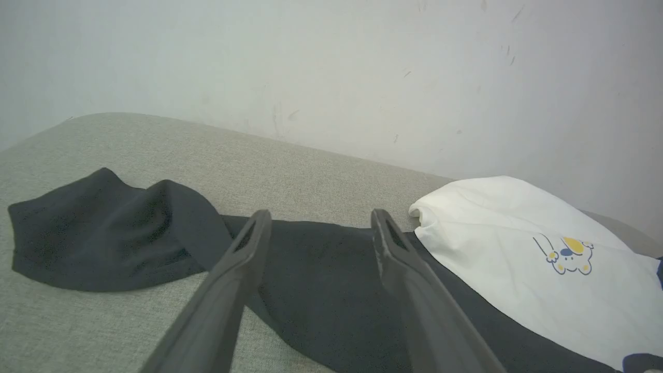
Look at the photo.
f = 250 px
Prompt: What's the camera depth reading for pixel x=569, y=172? No need to be exact.
Response: 23 inches

Prompt: Which is further into the scene, pixel x=86, y=246 or pixel x=141, y=331?
Response: Pixel x=86, y=246

Prompt: Tell me how far into the scene pixel x=406, y=98 sits, measured from the camera. No need to be exact.
Response: 20 inches

Prompt: Of pixel x=552, y=358 and pixel x=176, y=138, which one is farther from the camera?
Response: Pixel x=176, y=138

